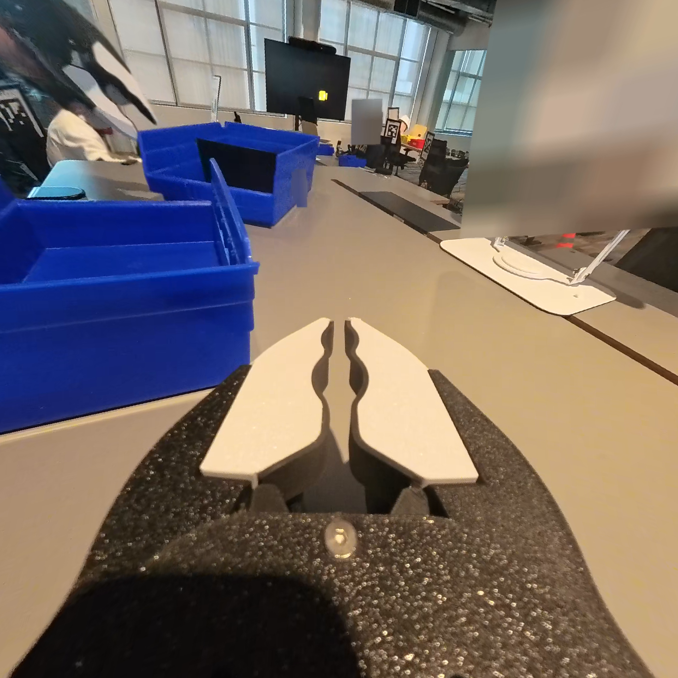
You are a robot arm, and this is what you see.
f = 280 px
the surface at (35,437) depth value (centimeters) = 17.3
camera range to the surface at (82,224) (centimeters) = 32.8
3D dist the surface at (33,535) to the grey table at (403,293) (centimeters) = 35.0
